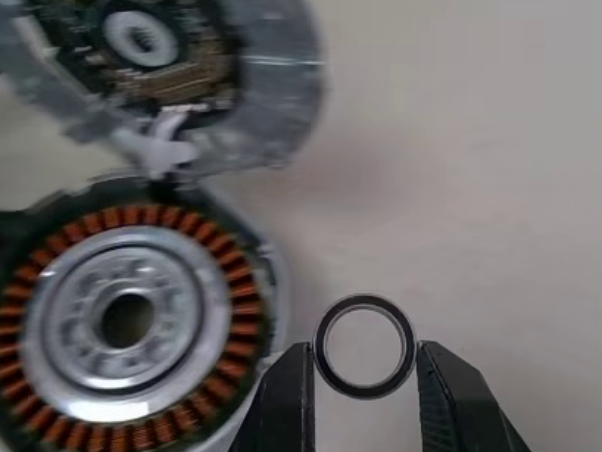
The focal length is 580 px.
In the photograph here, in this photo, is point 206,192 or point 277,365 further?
point 206,192

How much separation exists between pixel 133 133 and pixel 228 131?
0.093 feet

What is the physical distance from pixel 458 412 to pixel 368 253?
11.3 cm

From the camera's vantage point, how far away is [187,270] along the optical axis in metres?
0.168

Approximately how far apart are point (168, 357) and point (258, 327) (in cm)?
2.5

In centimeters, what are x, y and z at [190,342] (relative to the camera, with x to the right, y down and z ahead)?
(-3.0, 3.2, 15.7)

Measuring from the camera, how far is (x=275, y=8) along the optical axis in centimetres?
12.5

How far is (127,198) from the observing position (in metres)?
0.179

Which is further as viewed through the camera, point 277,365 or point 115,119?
point 115,119

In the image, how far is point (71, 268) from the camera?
0.551 ft

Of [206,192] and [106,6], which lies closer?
[106,6]

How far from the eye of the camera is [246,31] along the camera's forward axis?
5.24 inches

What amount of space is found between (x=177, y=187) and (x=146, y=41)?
48mm

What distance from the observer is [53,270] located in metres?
0.167

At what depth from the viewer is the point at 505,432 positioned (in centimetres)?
7.4

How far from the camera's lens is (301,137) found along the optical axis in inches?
6.00

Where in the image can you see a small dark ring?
(365, 323)

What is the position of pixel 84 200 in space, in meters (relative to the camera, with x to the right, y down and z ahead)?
(-0.065, -0.007, 0.177)
